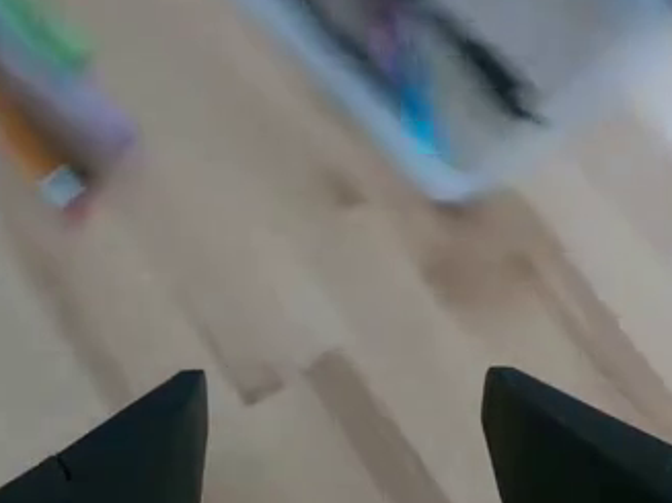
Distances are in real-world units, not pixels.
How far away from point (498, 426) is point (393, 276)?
17.4 centimetres

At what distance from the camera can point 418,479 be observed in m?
0.25

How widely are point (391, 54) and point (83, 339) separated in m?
0.18

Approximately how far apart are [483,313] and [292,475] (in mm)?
100

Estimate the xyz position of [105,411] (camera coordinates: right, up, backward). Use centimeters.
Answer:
(-8.8, -6.1, -24.7)

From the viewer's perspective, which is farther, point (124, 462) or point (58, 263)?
point (58, 263)

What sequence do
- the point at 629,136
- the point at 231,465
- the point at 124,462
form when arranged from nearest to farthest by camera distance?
1. the point at 124,462
2. the point at 231,465
3. the point at 629,136

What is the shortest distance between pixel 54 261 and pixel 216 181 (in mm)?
72

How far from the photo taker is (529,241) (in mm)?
286

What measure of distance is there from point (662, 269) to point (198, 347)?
7.75 inches

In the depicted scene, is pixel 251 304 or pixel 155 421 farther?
pixel 251 304

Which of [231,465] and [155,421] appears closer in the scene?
[155,421]

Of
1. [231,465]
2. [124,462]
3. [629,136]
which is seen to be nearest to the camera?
[124,462]

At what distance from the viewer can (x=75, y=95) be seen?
279mm

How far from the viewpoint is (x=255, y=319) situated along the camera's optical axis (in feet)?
0.86

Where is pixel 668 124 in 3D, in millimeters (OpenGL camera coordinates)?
(148, 56, -309)

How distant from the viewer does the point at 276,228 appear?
274 millimetres

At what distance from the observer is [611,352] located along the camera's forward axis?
0.28 metres

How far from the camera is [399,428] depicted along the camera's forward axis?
0.26 meters

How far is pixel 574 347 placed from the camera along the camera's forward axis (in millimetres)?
276

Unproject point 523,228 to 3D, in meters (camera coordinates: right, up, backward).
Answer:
(0.078, 0.009, -0.287)

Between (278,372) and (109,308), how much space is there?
71 millimetres

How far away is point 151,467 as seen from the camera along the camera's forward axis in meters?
0.07
